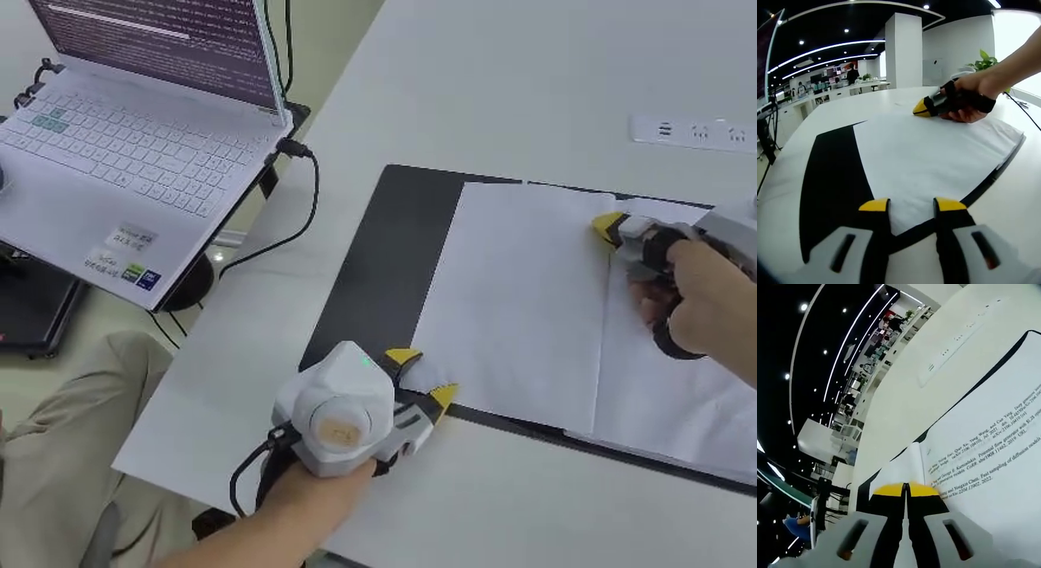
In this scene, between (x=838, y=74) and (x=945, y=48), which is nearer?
(x=945, y=48)

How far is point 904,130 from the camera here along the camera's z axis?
0.264 metres

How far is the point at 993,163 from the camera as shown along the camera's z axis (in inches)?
5.64

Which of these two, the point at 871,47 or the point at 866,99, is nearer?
the point at 866,99

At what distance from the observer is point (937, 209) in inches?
3.52

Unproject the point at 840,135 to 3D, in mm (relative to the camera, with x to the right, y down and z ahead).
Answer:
(-143, -15, 281)

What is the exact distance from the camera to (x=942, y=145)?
0.199 m

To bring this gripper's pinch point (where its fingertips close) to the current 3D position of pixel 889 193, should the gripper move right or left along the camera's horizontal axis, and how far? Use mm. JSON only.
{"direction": "left", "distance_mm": 28}

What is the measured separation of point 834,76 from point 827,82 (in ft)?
1.396

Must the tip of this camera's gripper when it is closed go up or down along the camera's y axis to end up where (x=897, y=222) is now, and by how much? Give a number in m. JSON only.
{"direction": "down", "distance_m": 0.018}

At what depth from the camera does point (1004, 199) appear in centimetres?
9.8

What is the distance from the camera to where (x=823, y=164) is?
189 mm

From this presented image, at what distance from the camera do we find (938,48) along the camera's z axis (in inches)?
104.19

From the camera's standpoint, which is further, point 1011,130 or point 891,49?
point 891,49

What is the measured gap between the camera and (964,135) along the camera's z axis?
21.9 cm

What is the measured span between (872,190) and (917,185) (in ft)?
0.177

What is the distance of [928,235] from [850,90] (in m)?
2.406

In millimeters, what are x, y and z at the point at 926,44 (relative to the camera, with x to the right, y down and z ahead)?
(773, -3092, 2987)

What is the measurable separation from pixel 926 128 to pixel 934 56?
3.714 metres

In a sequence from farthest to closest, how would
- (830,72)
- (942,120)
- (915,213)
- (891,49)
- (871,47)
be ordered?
1. (871,47)
2. (830,72)
3. (891,49)
4. (942,120)
5. (915,213)

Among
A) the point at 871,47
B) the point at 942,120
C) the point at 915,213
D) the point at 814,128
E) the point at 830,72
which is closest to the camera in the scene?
the point at 915,213

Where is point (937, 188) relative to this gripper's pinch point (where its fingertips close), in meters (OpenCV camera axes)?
(0.027, -0.005, 0.016)

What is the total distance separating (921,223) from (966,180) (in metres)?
0.077

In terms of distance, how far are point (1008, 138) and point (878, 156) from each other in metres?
0.263

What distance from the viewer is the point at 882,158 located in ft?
0.629

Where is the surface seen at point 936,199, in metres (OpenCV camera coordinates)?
(0.035, 0.057, 0.109)

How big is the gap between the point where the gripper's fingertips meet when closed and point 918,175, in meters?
0.042
